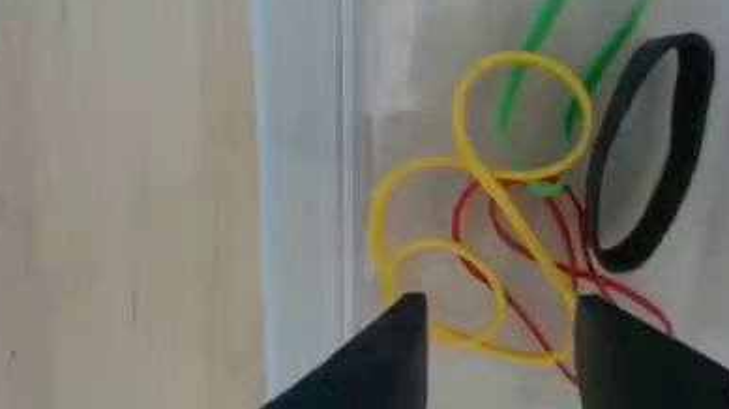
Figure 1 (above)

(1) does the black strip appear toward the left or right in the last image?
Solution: right
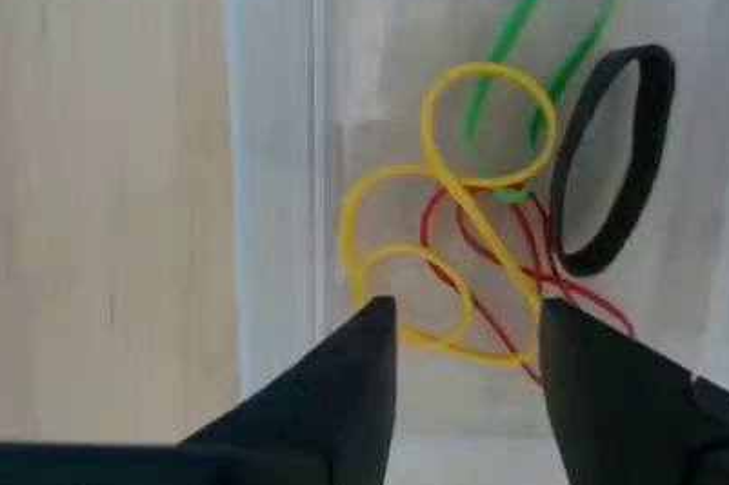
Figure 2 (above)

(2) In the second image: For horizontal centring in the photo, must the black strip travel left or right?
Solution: left
